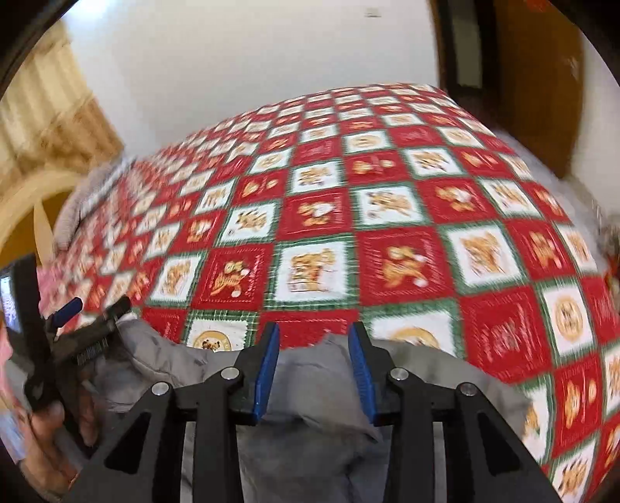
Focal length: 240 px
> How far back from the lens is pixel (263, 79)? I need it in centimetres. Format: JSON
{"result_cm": 136.1}
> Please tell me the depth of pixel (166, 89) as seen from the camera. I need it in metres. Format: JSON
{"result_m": 1.308}
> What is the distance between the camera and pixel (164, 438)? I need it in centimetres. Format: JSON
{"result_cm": 4.5}
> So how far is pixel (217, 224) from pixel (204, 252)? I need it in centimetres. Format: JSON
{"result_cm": 5.8}
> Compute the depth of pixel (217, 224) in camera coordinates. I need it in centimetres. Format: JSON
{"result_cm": 35.6}
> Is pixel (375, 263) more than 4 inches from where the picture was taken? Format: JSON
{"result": true}
